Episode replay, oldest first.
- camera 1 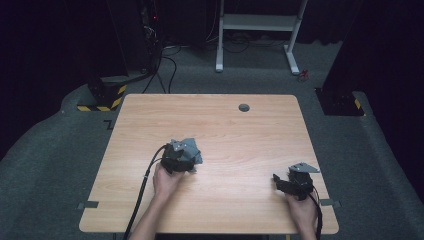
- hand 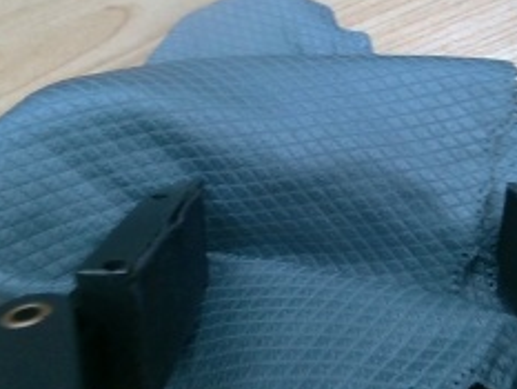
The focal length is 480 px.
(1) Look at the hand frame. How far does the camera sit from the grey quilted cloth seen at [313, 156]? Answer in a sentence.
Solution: The camera is separated from the grey quilted cloth seen at [313, 156] by 8.9cm.
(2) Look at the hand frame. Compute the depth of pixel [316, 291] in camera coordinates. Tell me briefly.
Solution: The distance from the camera to pixel [316, 291] is 8.7cm.
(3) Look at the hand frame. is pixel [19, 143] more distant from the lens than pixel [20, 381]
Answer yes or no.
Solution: Yes
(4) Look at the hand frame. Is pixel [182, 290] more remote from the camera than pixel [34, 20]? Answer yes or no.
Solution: No
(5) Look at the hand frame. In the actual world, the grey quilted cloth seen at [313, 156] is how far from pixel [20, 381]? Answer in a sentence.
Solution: The segment joining the grey quilted cloth seen at [313, 156] and pixel [20, 381] has a length of 5.6cm.
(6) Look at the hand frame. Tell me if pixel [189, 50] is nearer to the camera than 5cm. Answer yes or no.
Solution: No
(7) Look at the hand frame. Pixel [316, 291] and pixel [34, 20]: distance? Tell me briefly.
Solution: Measured point to point, pixel [316, 291] and pixel [34, 20] are 12.7cm apart.
